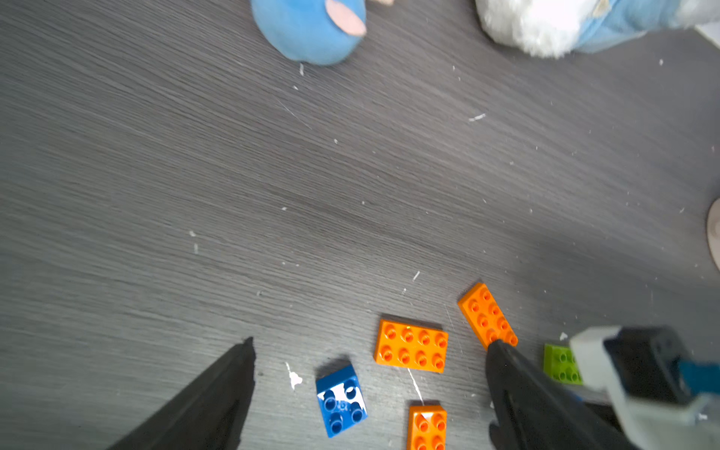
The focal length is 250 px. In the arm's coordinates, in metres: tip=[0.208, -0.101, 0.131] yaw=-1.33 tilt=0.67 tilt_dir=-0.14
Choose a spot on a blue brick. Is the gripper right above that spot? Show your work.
Blue brick: pixel (341, 405)
Spot straight below the gripper: (324, 305)
Gap right in the image ≈ 0.013 m
Gap up in the image ≈ -0.066 m
Image right, in the arm's axes = (cos(yaw), sin(yaw)) = (cos(-1.33), sin(-1.33)) = (0.238, -0.971)
Image up, in the arm's axes = (-sin(yaw), cos(yaw)) = (0.971, 0.238)
Move = gap right × image right + gap up × image up = 0.013 × (0.238, -0.971) + (-0.066) × (0.971, 0.238) = (-0.061, -0.028) m
Goal = tip + move = (0.208, -0.101) + (-0.061, -0.028) = (0.147, -0.129) m
Length of the move = √((-0.061)² + (-0.028)²) = 0.067 m
Lined up (within 0.02 m)? 0.067 ≥ 0.02, so no
